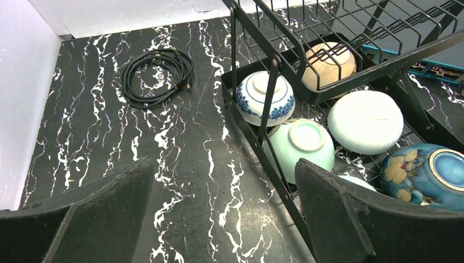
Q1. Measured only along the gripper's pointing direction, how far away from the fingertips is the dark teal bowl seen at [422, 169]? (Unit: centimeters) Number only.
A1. 8.7

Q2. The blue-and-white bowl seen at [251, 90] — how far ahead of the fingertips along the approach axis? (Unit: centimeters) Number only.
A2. 24.7

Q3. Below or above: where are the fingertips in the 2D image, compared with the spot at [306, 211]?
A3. above

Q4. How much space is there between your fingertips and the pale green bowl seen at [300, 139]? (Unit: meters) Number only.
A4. 0.236

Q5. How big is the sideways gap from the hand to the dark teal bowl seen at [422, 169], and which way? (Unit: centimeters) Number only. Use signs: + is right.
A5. +27.3

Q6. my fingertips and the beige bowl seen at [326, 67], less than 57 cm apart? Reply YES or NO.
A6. YES

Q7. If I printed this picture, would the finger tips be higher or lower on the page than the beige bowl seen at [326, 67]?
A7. lower

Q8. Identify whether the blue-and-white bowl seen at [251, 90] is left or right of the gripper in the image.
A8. right

